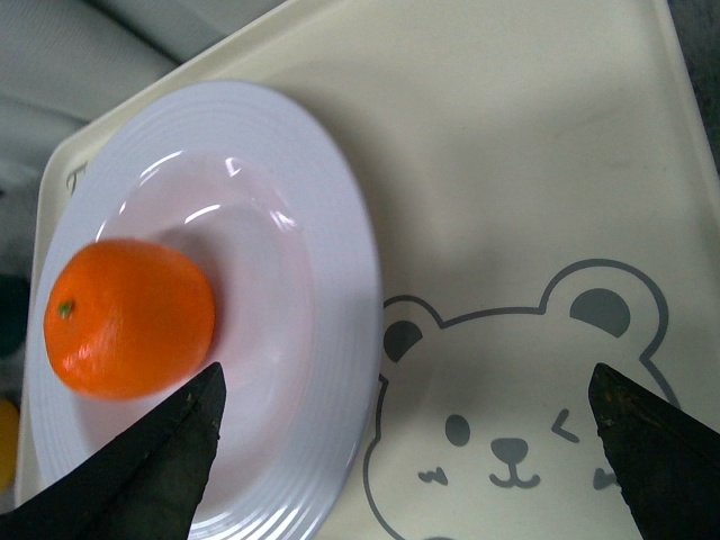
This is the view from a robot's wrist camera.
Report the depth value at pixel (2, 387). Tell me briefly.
The z-distance from the camera to pixel (2, 387) is 34.0 cm.
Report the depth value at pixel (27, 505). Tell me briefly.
The z-distance from the camera to pixel (27, 505) is 6.1 cm.
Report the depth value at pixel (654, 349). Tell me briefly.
The z-distance from the camera to pixel (654, 349) is 12.6 cm.
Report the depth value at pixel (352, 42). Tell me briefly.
The z-distance from the camera to pixel (352, 42) is 20.3 cm.
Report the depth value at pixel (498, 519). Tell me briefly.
The z-distance from the camera to pixel (498, 519) is 14.2 cm.
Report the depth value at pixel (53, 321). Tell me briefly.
The z-distance from the camera to pixel (53, 321) is 18.2 cm.
